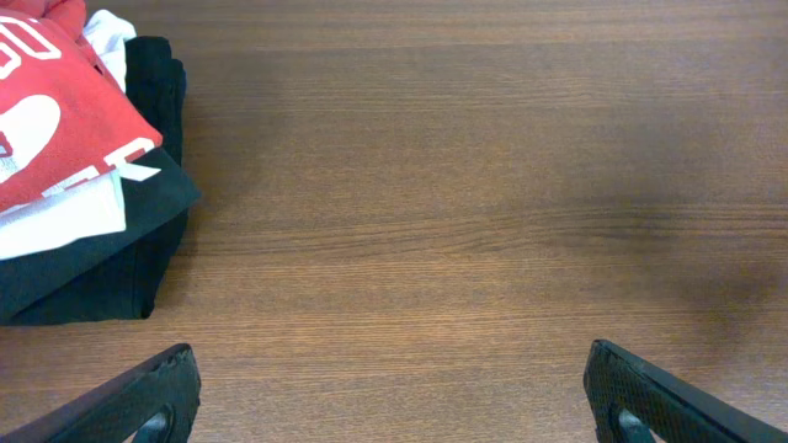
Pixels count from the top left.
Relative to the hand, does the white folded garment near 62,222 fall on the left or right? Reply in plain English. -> Relative to the end effector, the white folded garment near 62,222 falls on the left.
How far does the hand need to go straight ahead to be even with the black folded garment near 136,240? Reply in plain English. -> Along the gripper's pointing direction, the black folded garment near 136,240 lies ahead of the fingertips by 19.3 centimetres.
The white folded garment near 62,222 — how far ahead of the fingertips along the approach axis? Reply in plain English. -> In the gripper's forward direction, the gap from the tips to the white folded garment near 62,222 measures 16.6 centimetres.
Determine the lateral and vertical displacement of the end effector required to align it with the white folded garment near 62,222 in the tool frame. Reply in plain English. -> In the end effector's frame, pointing the fingers straight at the white folded garment near 62,222 calls for a shift of 22.3 centimetres to the left and 4.4 centimetres down.
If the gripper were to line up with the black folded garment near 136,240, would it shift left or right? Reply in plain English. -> Relative to the end effector, the black folded garment near 136,240 falls on the left.
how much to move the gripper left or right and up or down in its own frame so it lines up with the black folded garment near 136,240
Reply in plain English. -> To line the gripper up with the black folded garment near 136,240 in its own frame, it should move 19.7 centimetres to the left and 7.3 centimetres down.
